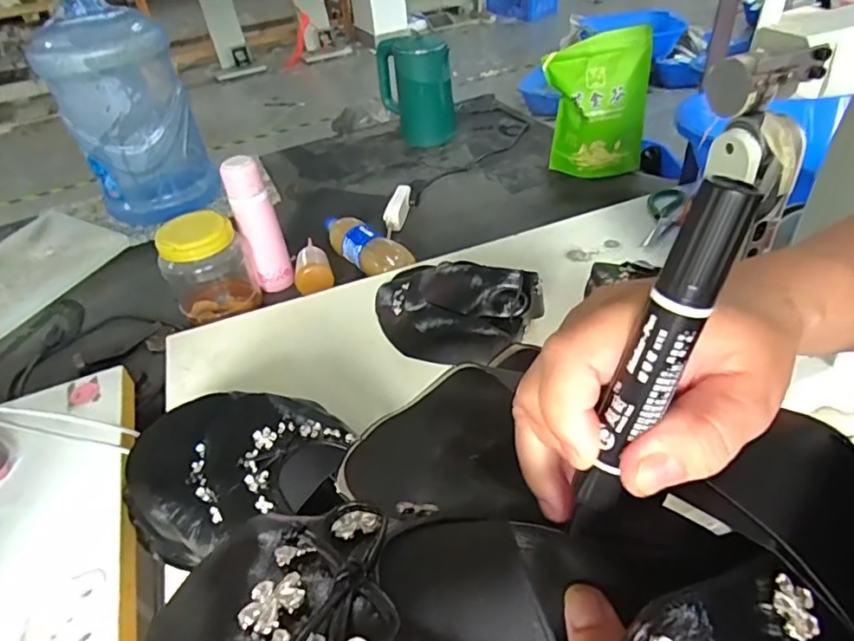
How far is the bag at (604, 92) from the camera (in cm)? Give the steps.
Edge pixels: (597, 33), (597, 178)
Physical span ≈ 30.0 cm
Apparent span = 178 − 33 = 145 px
Focal length ≈ 560 px
Depth = focal length × physical span / apparent span = 560 × 30.0 / 145 = 115.9 cm
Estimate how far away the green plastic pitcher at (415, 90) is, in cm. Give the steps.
Edge pixels: (411, 34), (421, 148)
Physical span ≈ 28.7 cm
Apparent span = √((421 − 411)² + (148 − 34)²) = 114 px
Depth = focal length × physical span / apparent span = 560 × 28.7 / 114 = 141.0 cm
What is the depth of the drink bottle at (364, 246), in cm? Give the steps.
Edge pixels: (325, 220), (405, 267)
Physical span ≈ 16.7 cm
Apparent span = √((405 − 325)² + (267 − 220)²) = 93 px
Depth = focal length × physical span / apparent span = 560 × 16.7 / 93 = 100.6 cm
